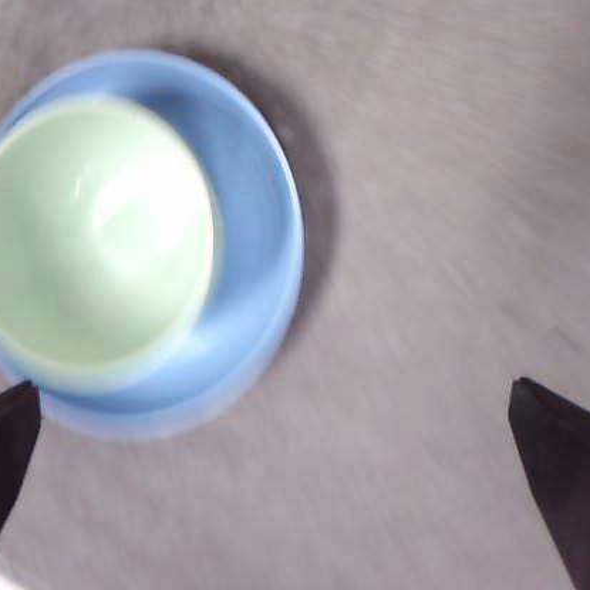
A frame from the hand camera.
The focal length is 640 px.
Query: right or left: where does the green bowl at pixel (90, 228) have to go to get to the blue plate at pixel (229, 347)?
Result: right
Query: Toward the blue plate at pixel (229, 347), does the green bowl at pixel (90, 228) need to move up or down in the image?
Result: down
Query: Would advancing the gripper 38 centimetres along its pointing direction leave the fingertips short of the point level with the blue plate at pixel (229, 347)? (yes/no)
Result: no
